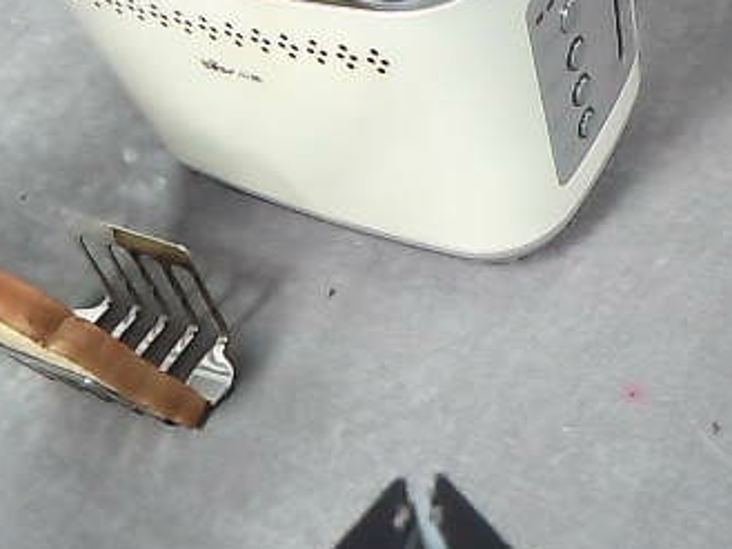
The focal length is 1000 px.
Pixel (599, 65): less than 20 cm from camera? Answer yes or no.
no

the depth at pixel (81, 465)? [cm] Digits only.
49.0

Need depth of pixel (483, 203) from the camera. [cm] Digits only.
43.0

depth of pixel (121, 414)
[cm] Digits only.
50.1

